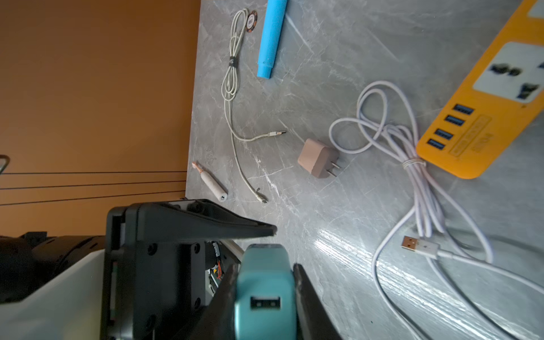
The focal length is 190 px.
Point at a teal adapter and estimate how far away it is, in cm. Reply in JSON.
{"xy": [263, 294], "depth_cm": 7.7}
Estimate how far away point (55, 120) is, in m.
0.503
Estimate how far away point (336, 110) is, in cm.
27.5
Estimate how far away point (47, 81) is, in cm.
48.2
